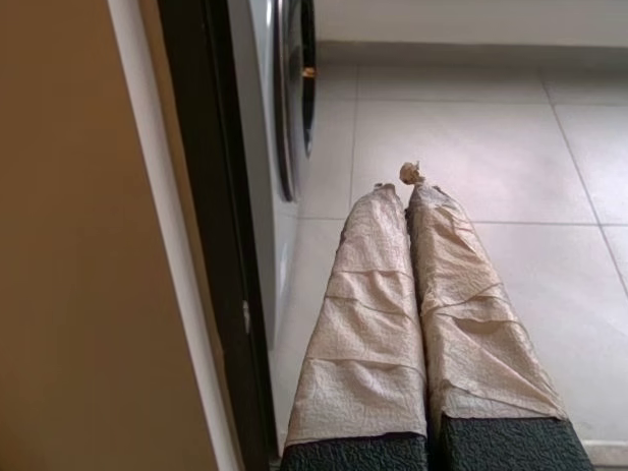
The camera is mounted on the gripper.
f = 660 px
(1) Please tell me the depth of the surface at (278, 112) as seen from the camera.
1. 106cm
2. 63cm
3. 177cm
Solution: 1
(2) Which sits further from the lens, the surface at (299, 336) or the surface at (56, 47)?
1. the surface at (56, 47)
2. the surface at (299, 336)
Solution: 2
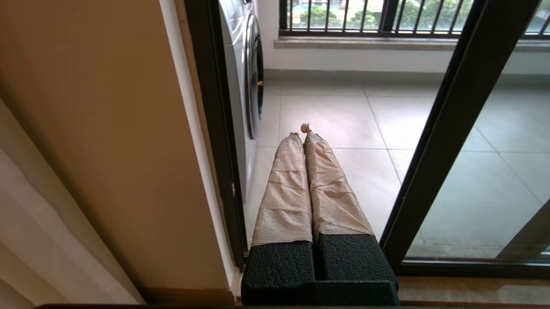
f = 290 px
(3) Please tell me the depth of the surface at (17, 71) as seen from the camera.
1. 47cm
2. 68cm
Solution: 1
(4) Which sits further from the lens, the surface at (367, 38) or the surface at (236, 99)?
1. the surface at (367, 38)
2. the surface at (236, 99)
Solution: 1
